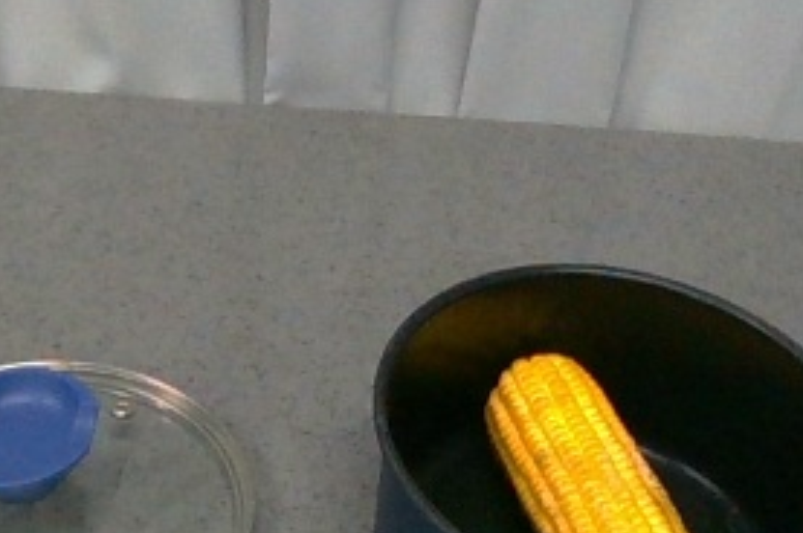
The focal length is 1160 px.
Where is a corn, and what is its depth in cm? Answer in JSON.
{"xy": [595, 499], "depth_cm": 39.0}
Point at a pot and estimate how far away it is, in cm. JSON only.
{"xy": [758, 441], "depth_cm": 44.2}
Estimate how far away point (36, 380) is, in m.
0.432
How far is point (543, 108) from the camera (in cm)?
73.4
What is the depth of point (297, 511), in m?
0.456
